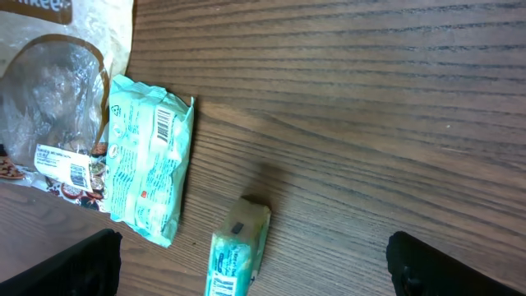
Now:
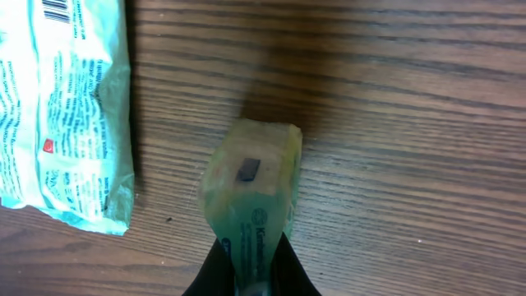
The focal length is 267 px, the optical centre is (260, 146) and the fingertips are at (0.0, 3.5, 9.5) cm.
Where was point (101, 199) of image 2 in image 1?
[162, 225]
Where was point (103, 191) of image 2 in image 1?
[164, 221]
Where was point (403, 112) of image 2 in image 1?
[320, 206]
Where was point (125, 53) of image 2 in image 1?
[187, 155]
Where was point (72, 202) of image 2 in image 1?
[148, 224]
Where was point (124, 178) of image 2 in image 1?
[175, 215]
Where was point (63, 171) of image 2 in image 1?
[148, 207]
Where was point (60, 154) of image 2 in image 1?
[148, 199]
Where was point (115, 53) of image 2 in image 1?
[183, 156]
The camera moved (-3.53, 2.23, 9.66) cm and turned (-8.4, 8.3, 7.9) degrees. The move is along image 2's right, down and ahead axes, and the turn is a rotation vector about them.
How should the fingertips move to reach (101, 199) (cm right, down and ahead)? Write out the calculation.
In image 1: (162, 225)
Lens distortion: small
With the camera's turn undone = (162, 225) rotated by (8.4, -8.3, -7.9) degrees = (130, 203)
Parallax in x = 130 − 101 = 29 px
Pixels from centre = 130 − 260 = -130 px
Depth = (focal length × move right − pixels from centre × move ahead) / parallax = (267 × (-3.53) − (-130) × 9.66) / 29 = (-942.51 − (-1255.8)) / 29 = 313.29 / 29 = 10.8 cm
Right of the camera = (x − centre x) × depth / focal length = (101 − 260) × 10.8 / 267 = -6.4 cm
Down from the camera = (y − centre y) × depth / focal length = (199 − 146) × 10.8 / 267 = 2.1 cm
Offset = (right, down, depth) − fingertips = (-6.4, 2.1, 10.8) − (0.0, 3.5, 9.5) = (-6.4, -1.4, 1.3) cm
Would the fingertips close on that exact spot? no
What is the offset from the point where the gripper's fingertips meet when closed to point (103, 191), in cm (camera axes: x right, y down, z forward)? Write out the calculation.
In image 1: (164, 221)
Lens distortion: small
With the camera's turn undone = (164, 221) rotated by (8.4, -8.3, -7.9) degrees = (131, 199)
Parallax in x = 131 − 103 = 28 px
Pixels from centre = 131 − 260 = -129 px
Depth = (focal length × move right − pixels from centre × move ahead) / parallax = (267 × (-3.53) − (-129) × 9.66) / 28 = (-942.51 − (-1246.14)) / 28 = 303.63 / 28 = 10.8 cm
Right of the camera = (x − centre x) × depth / focal length = (103 − 260) × 10.8 / 267 = -6.4 cm
Down from the camera = (y − centre y) × depth / focal length = (191 − 146) × 10.8 / 267 = 1.8 cm
Offset = (right, down, depth) − fingertips = (-6.4, 1.8, 10.8) − (0.0, 3.5, 9.5) = (-6.4, -1.7, 1.3) cm
Would the fingertips close on that exact spot? no
